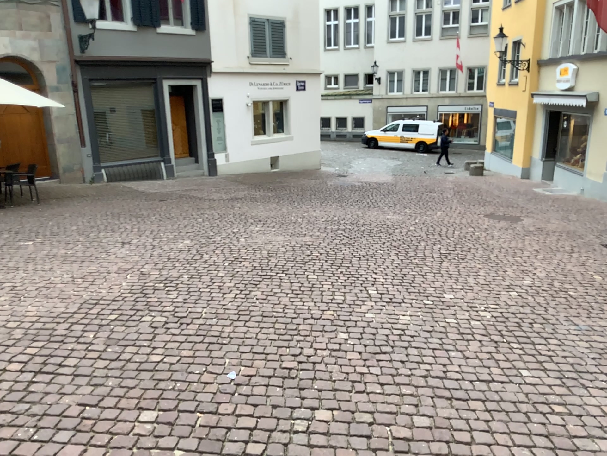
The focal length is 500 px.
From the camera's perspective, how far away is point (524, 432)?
8.73 feet

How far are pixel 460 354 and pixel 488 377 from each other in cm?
37

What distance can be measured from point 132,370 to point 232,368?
619 millimetres

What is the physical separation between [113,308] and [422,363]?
2521 mm

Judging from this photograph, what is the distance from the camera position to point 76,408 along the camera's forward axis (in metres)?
2.69

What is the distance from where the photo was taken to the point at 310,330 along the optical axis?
394 centimetres

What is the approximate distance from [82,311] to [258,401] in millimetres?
2019

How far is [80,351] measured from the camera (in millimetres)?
3365

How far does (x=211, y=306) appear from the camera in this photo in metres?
4.38

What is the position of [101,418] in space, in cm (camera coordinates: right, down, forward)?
(-102, 99, 261)

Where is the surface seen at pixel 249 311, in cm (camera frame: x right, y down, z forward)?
(-42, 71, 429)

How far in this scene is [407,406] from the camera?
113 inches

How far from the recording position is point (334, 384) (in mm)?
3086

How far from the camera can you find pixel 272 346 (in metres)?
3.59

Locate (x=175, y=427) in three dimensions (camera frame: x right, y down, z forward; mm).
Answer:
(-628, 1016, 2561)

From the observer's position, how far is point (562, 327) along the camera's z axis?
4301mm
